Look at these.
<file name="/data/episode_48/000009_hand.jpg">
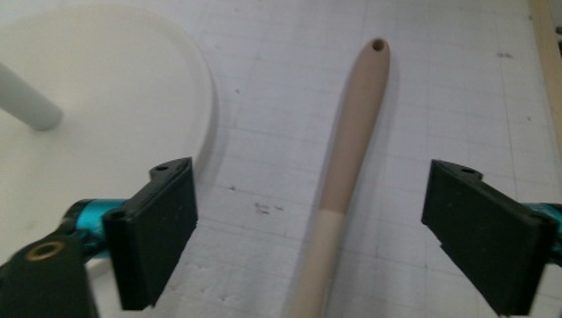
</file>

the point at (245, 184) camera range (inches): 6.5
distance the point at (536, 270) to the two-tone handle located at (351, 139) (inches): 4.3
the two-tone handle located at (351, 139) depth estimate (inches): 6.5
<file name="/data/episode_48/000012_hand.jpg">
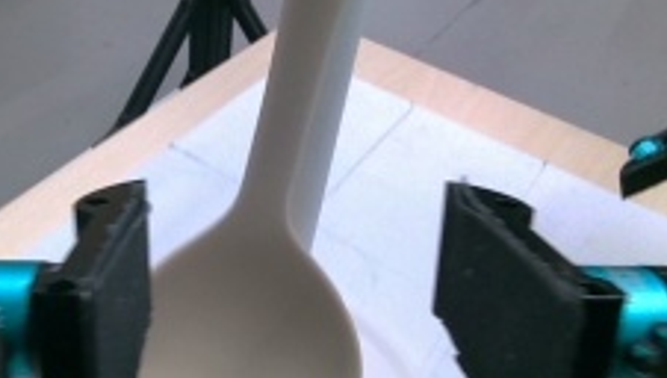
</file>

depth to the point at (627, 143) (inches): 70.8
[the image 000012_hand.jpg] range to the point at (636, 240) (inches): 20.9
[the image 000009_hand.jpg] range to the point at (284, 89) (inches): 7.6
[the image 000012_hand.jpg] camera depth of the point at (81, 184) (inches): 18.4
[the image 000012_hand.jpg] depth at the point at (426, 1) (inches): 88.0
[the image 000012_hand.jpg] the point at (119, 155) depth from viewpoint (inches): 20.0
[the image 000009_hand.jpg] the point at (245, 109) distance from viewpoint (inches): 7.4
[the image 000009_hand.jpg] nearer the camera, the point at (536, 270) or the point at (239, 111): point at (536, 270)
